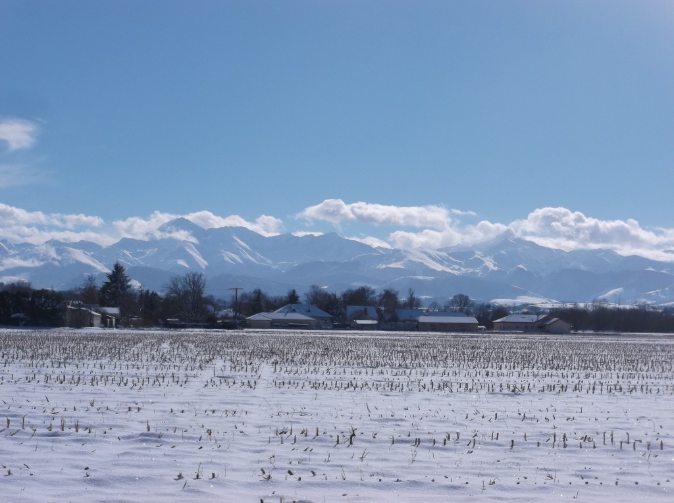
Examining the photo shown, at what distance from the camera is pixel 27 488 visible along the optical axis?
840 cm

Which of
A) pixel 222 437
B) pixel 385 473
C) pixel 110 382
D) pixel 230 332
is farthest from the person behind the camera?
pixel 230 332

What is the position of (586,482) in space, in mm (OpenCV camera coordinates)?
(3530, 3269, 9188)

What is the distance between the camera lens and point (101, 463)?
31.5 feet

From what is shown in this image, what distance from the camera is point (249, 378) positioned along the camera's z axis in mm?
21250

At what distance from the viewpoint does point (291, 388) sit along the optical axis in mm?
18641

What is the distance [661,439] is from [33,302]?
78996 millimetres

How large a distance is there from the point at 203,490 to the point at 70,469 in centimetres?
220

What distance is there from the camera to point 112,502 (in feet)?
26.3

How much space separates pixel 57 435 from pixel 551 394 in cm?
1339

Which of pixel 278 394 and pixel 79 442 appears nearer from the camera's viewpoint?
pixel 79 442

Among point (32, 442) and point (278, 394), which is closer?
point (32, 442)

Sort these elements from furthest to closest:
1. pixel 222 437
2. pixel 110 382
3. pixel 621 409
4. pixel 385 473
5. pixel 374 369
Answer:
1. pixel 374 369
2. pixel 110 382
3. pixel 621 409
4. pixel 222 437
5. pixel 385 473

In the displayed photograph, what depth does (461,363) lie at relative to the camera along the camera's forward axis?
99.6 ft

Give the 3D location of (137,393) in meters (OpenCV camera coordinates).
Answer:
(-5.14, 3.65, 16.67)

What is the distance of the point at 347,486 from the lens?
29.0 ft

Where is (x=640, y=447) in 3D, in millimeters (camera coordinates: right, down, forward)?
(5329, 3435, 11375)

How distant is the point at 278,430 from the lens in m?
12.1

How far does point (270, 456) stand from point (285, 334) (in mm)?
63767

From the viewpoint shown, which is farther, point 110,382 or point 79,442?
point 110,382

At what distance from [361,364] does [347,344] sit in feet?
69.7

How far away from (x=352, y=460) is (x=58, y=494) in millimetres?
4221

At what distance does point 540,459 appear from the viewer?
10422 mm
